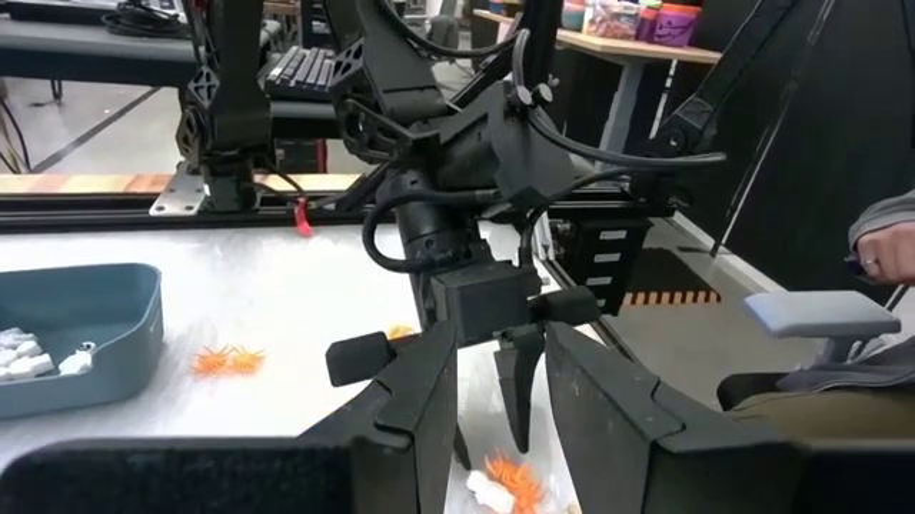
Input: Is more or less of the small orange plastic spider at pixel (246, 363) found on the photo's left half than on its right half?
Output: more
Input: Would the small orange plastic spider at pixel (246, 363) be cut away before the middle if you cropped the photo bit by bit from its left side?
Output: yes
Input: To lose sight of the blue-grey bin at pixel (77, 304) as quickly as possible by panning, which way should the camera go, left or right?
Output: right
